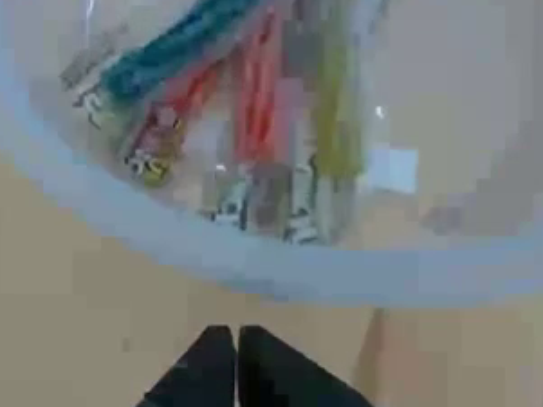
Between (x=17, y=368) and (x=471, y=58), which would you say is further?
(x=471, y=58)

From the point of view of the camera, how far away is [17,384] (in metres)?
0.140

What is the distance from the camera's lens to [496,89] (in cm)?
19.2

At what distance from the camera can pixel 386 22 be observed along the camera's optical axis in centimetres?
19.7

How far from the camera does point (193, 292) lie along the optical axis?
0.513 ft

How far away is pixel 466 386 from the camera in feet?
0.513

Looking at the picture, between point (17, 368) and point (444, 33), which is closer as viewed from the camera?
point (17, 368)

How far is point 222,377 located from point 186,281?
0.081 meters

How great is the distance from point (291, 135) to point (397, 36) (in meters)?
0.049

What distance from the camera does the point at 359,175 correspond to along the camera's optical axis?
0.576 ft

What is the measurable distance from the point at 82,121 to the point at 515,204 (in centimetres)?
12.6

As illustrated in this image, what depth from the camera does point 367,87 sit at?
0.187 meters

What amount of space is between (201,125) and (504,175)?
0.088 metres

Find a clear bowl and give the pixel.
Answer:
[303,262]

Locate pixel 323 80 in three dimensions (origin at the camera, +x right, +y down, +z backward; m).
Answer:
(0.015, -0.037, -0.186)

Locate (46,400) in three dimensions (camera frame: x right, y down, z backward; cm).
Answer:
(-5.8, 5.1, -14.0)

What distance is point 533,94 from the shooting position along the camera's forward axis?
192mm
